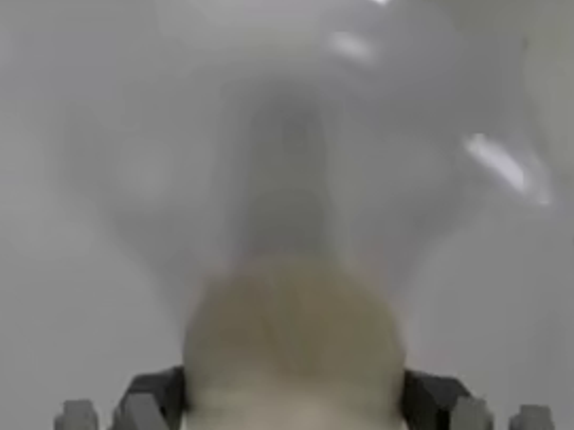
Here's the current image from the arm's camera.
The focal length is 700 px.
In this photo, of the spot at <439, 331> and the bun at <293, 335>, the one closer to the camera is the bun at <293, 335>.
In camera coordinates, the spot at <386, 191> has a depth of 30.8 cm.
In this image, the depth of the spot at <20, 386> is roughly 28.1 cm.
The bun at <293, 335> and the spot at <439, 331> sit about 9.8 cm from each other.
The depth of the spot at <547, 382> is 30.9 cm.
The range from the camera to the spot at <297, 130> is 30.5 cm.
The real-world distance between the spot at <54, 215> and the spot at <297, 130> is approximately 10.9 cm.
